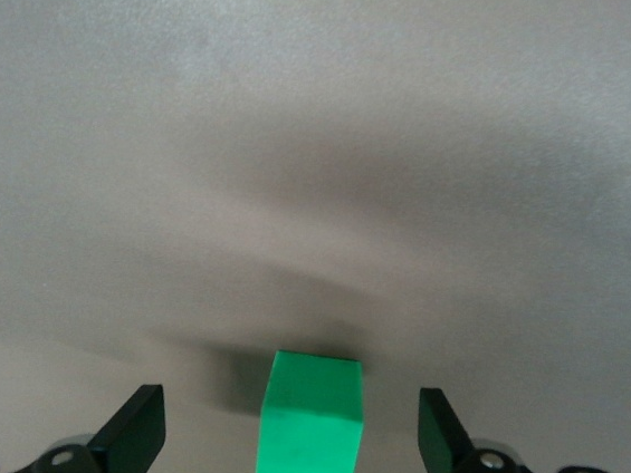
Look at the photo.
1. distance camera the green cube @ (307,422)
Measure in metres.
0.139
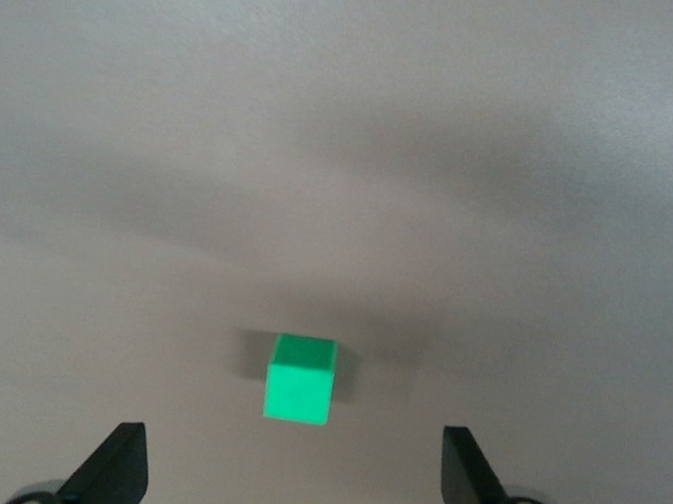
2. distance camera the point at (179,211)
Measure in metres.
0.271
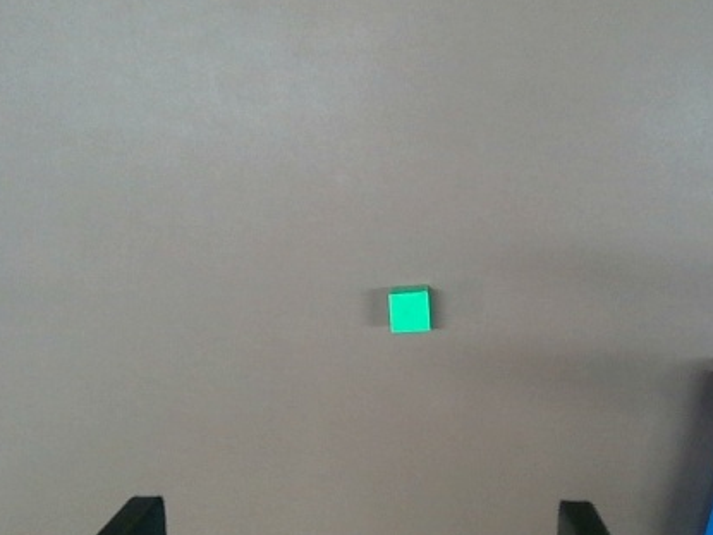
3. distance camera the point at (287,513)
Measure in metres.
0.667
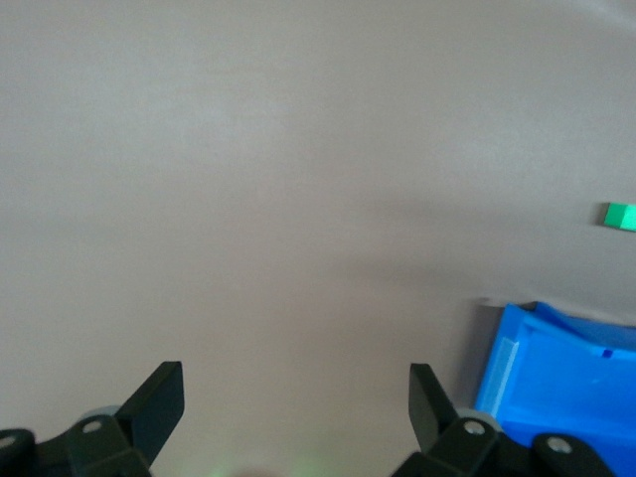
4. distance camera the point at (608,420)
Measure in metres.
0.661
